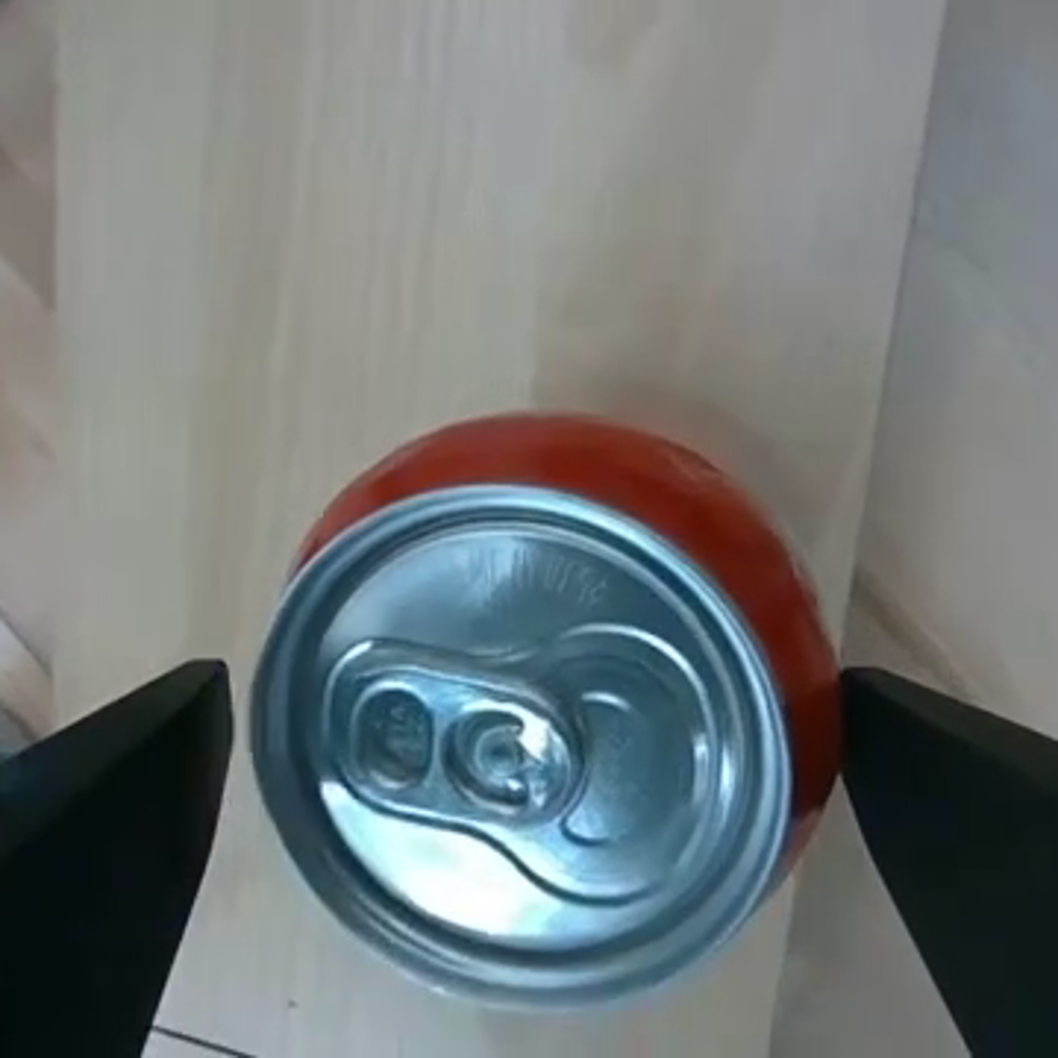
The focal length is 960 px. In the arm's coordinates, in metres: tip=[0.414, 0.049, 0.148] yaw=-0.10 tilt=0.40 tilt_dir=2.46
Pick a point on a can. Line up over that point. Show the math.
Can: at (548, 680)
Spot straight below the gripper: (537, 703)
Offset right in the image ≈ 0.005 m
Offset up in the image ≈ 0.009 m
Image right, in the arm's axes = (cos(yaw), sin(yaw)) = (cos(-0.10), sin(-0.10)) = (0.995, -0.100)
Image up, in the arm's axes = (-sin(yaw), cos(yaw)) = (0.100, 0.995)
Move = offset right × image right + offset up × image up = 0.005 × (0.995, -0.100) + 0.009 × (0.100, 0.995) = (0.006, 0.008) m
Goal = tip + move = (0.414, 0.049) + (0.006, 0.008) = (0.420, 0.057) m
Length of the move = √(0.006² + 0.008²) = 0.010 m
Lined up before moving (within 0.02 m)? 0.010 < 0.02, so yes
